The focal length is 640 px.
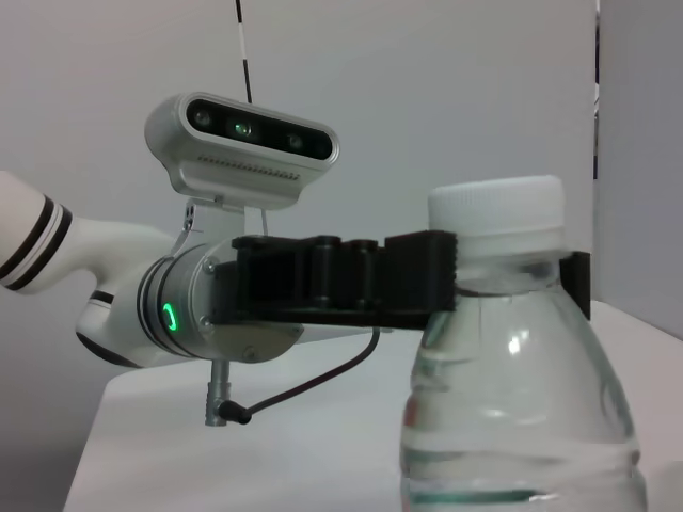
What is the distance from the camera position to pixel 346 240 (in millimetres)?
775

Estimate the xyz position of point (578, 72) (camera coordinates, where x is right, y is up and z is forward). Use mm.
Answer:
(269, 217, 761)

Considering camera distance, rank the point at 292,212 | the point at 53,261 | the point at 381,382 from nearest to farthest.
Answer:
1. the point at 53,261
2. the point at 381,382
3. the point at 292,212

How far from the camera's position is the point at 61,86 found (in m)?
0.668

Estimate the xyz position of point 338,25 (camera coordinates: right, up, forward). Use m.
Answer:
(-0.011, 0.252, 0.703)

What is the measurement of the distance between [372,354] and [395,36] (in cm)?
35.4

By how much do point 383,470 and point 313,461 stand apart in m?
0.060

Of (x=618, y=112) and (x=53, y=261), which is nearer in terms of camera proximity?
(x=53, y=261)

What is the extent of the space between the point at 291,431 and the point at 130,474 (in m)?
0.136

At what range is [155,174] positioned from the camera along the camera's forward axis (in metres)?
0.708

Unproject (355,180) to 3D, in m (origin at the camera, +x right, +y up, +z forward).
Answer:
(0.008, 0.090, 0.754)

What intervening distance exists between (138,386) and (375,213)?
0.327 m

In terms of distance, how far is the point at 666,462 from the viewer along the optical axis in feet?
1.595

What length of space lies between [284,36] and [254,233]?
0.220 metres

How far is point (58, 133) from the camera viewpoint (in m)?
0.679

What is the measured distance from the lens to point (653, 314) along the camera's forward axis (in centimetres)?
73.4

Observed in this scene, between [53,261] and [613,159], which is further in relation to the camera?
[613,159]

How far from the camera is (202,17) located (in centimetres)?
67.6

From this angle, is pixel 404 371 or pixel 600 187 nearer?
pixel 404 371

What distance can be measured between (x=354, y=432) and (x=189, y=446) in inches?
5.65

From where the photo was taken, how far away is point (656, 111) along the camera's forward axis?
2.237 feet

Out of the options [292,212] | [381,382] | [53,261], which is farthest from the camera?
[292,212]

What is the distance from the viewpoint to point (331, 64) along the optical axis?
0.713 m
